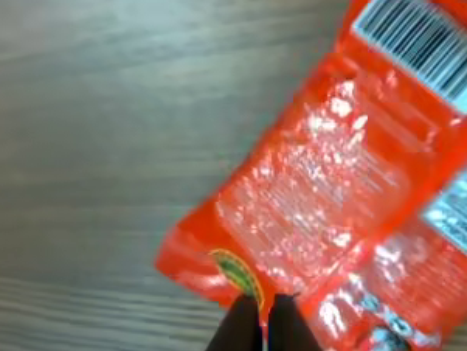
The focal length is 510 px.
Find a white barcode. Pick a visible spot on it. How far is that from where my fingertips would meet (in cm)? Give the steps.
Where the fingertips would meet: at (262, 317), depth: about 9.5 cm
White barcode: at (401, 24), depth: about 15.3 cm
Forward = object depth - fingertip depth = 15.3 - 9.5 = 5.8 cm
Right of the fingertips: about 4.2 cm
Down from the fingertips: about -6.8 cm
Straight-line distance = sqrt(forward^2 + right^2 + down^2) = sqrt(5.8^2 + 4.2^2 + (-6.8)^2) = 9.9 cm
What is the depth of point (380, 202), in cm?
16.5
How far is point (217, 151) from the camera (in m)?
0.22
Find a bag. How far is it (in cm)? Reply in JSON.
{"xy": [442, 157], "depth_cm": 15.4}
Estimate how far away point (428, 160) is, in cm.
15.7
